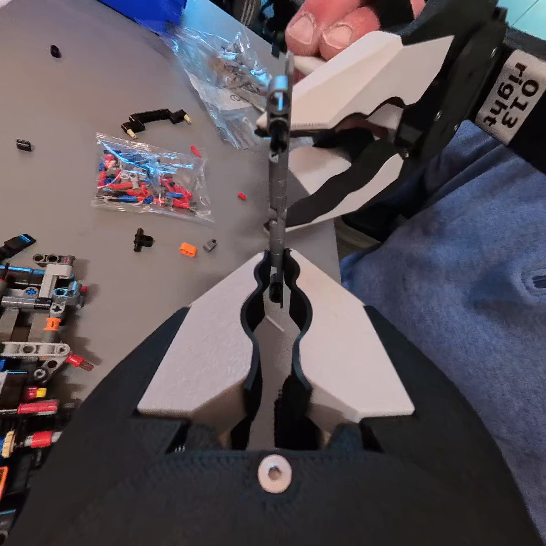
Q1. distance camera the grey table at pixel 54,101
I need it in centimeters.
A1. 27.8 centimeters

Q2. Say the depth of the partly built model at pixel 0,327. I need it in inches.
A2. 6.8 inches

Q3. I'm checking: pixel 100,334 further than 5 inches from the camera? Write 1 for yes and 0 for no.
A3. 1

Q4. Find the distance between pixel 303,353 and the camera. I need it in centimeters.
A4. 7.6 centimeters

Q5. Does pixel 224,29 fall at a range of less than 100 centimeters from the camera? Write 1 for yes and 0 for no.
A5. 1

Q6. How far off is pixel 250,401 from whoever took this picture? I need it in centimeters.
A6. 7.3 centimeters

